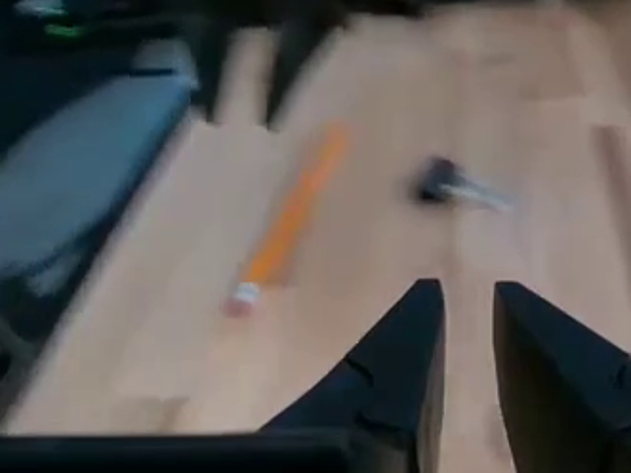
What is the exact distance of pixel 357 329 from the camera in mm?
324

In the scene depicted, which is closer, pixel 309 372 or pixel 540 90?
pixel 309 372

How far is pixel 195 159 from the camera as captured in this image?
48.4 centimetres

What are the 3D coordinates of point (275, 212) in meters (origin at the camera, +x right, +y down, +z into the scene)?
(-0.024, -0.016, 0.411)

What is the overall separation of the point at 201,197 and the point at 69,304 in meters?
0.106

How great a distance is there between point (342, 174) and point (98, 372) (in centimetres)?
18.9

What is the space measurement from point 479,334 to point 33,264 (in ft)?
0.914

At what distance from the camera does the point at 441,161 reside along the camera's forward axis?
0.390m

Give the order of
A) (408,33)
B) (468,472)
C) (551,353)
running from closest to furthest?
(551,353) < (468,472) < (408,33)

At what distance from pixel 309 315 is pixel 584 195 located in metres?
0.176

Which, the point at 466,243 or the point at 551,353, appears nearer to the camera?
the point at 551,353

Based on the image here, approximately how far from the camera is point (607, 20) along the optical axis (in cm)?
49.3

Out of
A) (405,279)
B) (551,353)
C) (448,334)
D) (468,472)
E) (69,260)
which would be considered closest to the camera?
(551,353)

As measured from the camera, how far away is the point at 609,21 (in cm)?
48.9

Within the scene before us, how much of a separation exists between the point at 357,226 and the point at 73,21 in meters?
0.494

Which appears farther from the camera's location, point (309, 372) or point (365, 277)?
point (365, 277)

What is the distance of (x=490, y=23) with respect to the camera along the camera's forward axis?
535mm

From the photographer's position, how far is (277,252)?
0.383 m

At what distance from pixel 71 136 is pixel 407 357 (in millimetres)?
2439

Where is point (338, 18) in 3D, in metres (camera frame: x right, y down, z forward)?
(0.012, -0.114, 0.319)

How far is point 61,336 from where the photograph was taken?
377 mm

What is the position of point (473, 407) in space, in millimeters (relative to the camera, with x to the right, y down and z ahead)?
(71, 77, 274)

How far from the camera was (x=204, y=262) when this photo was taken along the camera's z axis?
39.4 centimetres
